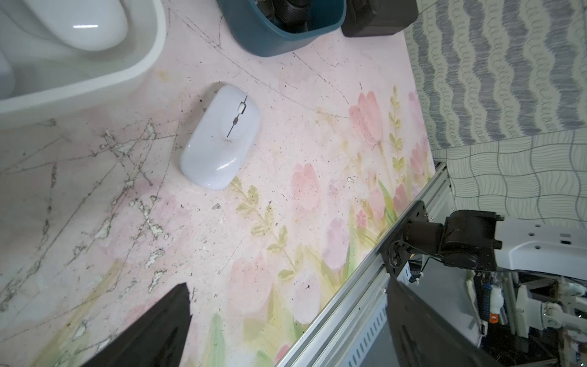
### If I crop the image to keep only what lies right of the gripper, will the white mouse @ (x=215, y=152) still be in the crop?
no

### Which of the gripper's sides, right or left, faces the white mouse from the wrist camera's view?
left

